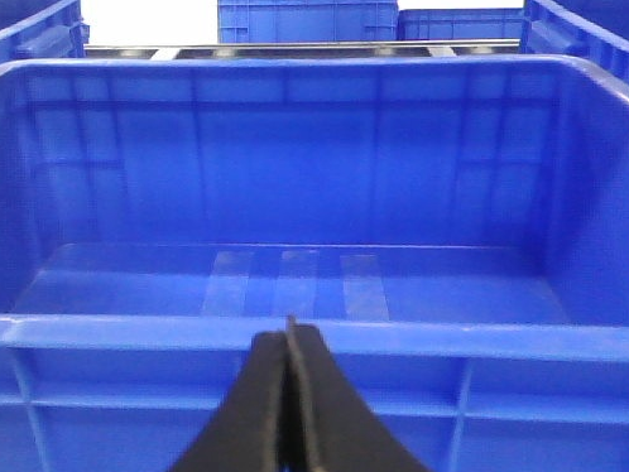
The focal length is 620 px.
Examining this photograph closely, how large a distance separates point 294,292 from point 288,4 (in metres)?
1.098

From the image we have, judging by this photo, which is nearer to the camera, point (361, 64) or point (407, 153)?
point (361, 64)

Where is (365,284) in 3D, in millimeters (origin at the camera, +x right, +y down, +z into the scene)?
(39, 38, 489)

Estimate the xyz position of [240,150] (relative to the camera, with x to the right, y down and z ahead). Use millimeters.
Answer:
(-58, -67, 483)

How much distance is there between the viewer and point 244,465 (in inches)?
2.87

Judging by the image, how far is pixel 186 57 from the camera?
42.39 inches

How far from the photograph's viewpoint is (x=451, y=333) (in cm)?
19.1

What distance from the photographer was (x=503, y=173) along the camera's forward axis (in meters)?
0.495

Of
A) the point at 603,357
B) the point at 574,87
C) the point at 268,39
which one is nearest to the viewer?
the point at 603,357

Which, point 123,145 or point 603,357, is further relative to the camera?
point 123,145

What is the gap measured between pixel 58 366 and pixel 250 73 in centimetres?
30.5

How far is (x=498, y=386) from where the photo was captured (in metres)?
0.199

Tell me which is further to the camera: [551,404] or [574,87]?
[574,87]

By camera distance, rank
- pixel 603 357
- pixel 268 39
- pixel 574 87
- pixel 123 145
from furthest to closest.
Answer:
1. pixel 268 39
2. pixel 123 145
3. pixel 574 87
4. pixel 603 357

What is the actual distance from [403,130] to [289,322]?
13.93 inches

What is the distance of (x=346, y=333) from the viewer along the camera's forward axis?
0.189m

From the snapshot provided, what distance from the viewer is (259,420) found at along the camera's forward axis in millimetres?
83

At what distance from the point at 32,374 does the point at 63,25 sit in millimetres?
586

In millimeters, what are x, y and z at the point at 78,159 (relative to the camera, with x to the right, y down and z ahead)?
(-189, -61, 488)

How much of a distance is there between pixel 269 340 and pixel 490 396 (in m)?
0.116

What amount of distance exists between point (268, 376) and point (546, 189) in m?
0.438

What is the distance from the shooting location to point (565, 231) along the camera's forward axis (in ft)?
1.504

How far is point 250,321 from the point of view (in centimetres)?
19.3
